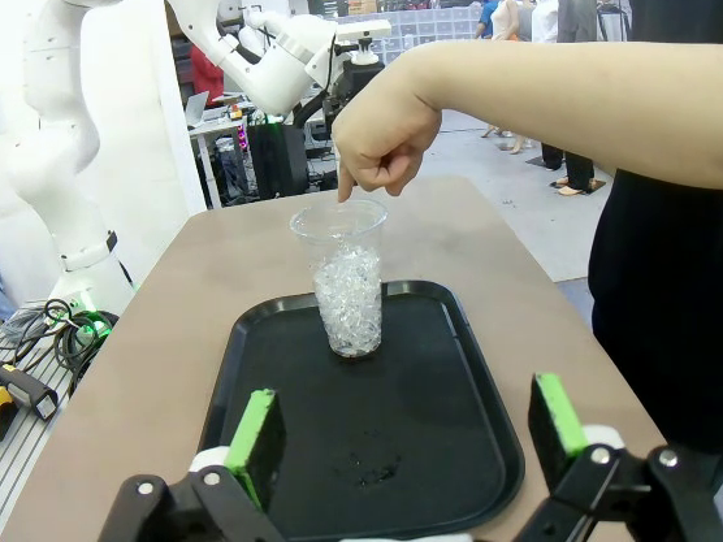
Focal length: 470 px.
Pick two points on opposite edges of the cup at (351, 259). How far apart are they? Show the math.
Actual size ≈ 14.7 cm
Edge pixels: (333, 203), (379, 342)
Size in the image = √((379 - 333)² + (342 - 203)²) = 146 px
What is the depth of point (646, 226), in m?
0.42
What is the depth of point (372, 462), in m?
0.34
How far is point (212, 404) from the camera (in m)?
0.41
